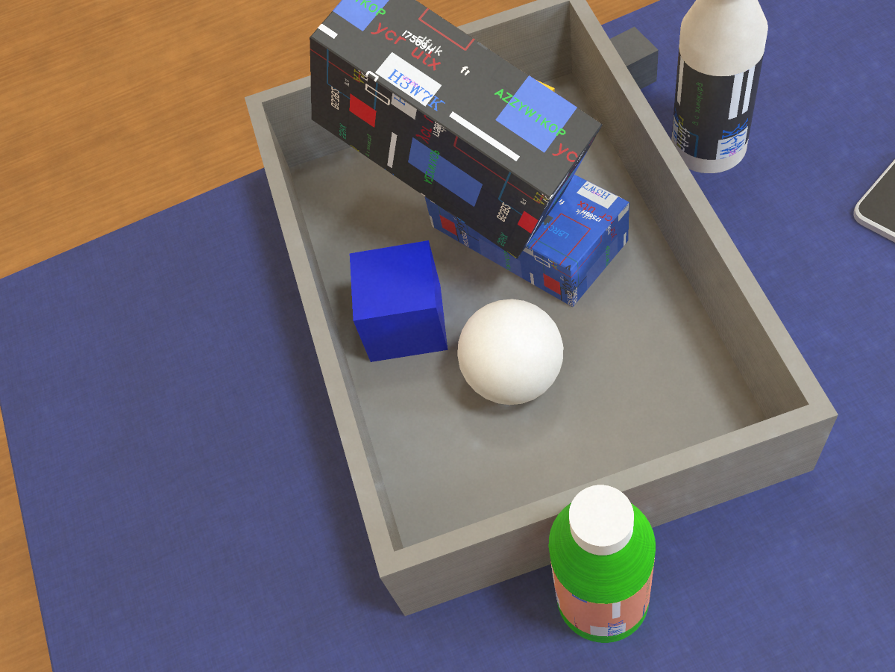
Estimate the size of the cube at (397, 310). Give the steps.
True span ≈ 7.5 cm
Edge pixels: (388, 247), (405, 356)
Span in the image = √((405 - 388)² + (356 - 247)²) = 110 px
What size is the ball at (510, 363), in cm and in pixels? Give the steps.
True span ≈ 6.4 cm
Edge pixels: (510, 299), (510, 404)
Span in the image = 404 - 299 = 105 px
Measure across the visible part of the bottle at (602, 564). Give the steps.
True span ≈ 5.0 cm
Edge pixels: (551, 564), (653, 564)
Span in the image = 653 - 551 = 102 px
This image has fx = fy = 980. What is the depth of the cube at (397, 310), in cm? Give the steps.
Depth = focal length · true span / span in the image = 980 · 7.5 / 110 = 66.8 cm
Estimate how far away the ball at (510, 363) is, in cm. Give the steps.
Depth = focal length · true span / span in the image = 980 · 6.4 / 105 = 59.7 cm
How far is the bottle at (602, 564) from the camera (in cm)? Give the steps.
Depth = focal length · true span / span in the image = 980 · 5.0 / 102 = 48.0 cm
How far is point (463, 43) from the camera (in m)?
0.571
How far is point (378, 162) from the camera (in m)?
0.647
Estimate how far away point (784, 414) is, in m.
0.529
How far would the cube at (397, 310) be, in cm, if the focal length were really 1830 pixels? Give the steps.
Depth = focal length · true span / span in the image = 1830 · 7.5 / 110 = 124.8 cm
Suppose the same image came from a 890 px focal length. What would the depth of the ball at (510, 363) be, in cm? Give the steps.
Depth = focal length · true span / span in the image = 890 · 6.4 / 105 = 54.2 cm
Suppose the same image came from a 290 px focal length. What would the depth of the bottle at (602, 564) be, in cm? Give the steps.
Depth = focal length · true span / span in the image = 290 · 5.0 / 102 = 14.2 cm
